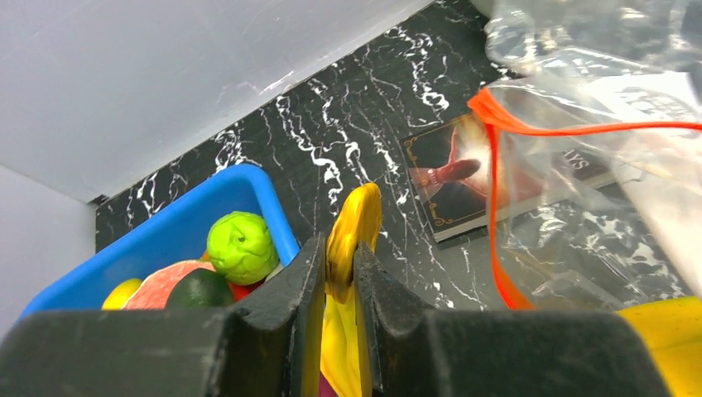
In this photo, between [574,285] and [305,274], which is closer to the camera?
[305,274]

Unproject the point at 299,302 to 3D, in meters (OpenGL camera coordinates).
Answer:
(-0.010, -0.023, -0.082)

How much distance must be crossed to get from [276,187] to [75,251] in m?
0.361

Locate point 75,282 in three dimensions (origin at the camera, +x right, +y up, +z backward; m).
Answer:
(-0.279, -0.084, -0.367)

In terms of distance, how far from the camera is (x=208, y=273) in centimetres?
29.9

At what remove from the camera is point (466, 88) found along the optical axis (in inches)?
18.27

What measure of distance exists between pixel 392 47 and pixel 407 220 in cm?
29.6

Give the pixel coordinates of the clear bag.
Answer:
(596, 190)

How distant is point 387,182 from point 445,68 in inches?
7.52

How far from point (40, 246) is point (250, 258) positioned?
0.427 metres

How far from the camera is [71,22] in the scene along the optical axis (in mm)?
435

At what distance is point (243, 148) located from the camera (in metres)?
0.559

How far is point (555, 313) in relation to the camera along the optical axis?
3.3cm

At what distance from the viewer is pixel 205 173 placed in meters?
0.562

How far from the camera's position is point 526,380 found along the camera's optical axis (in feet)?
0.097

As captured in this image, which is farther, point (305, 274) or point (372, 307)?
point (305, 274)

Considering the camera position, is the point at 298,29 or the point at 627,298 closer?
the point at 627,298

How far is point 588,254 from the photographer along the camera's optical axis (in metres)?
0.273
